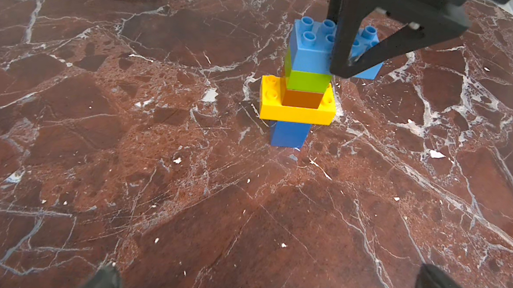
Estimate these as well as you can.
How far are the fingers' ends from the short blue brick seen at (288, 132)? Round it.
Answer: 18 centimeters
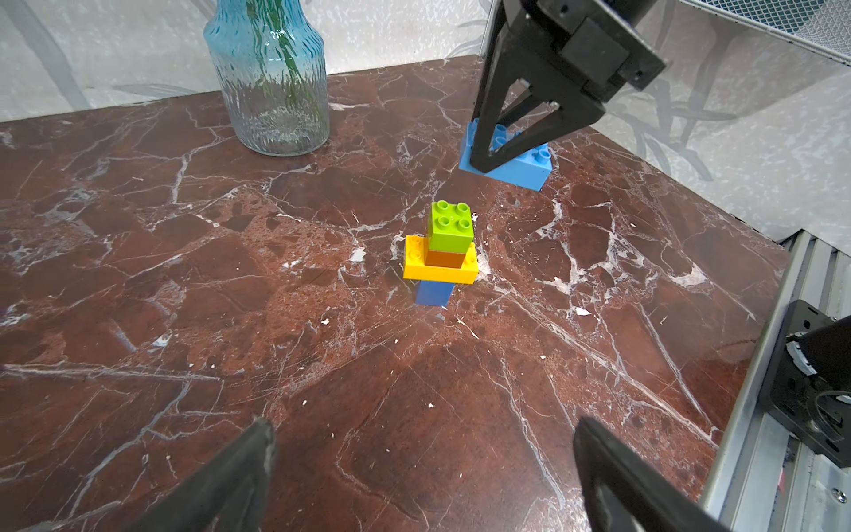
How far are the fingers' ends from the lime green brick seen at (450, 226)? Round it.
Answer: 16 centimeters
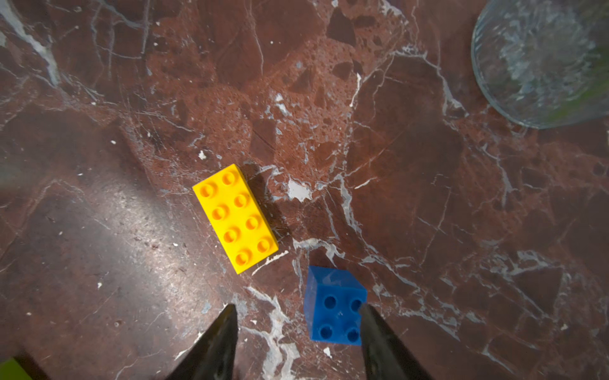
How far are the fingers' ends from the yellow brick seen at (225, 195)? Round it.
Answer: 9 centimeters
